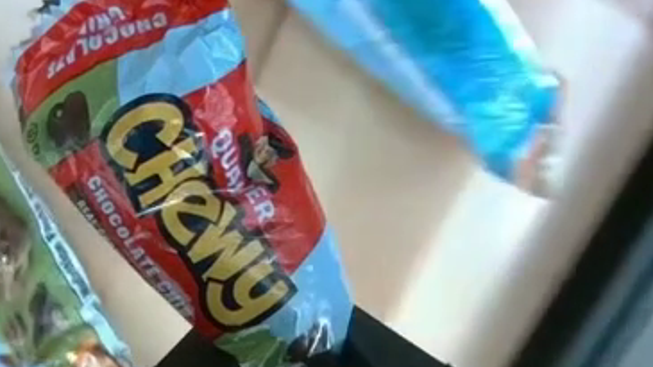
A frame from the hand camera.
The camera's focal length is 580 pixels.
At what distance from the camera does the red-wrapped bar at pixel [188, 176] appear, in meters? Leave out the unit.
0.073

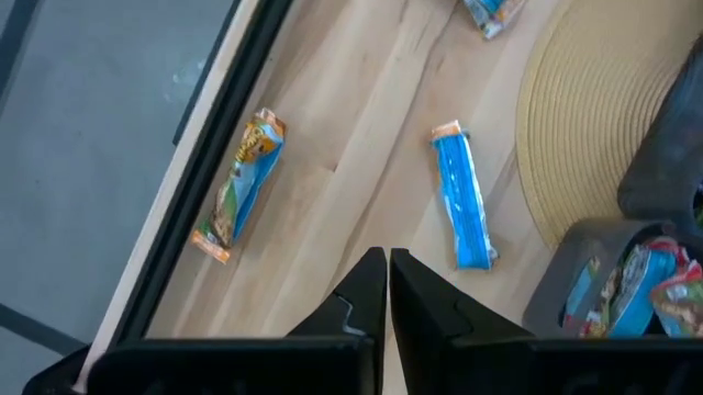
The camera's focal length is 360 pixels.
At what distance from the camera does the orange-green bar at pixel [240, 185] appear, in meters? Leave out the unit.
0.294

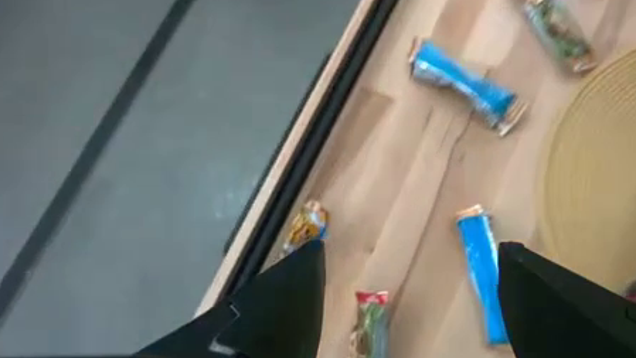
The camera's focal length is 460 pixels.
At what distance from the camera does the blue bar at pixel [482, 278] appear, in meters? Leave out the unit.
0.384

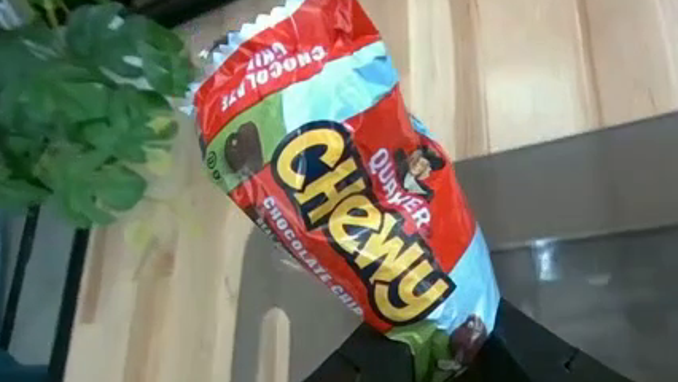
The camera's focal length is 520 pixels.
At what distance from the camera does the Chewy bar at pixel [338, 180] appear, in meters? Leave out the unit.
0.076

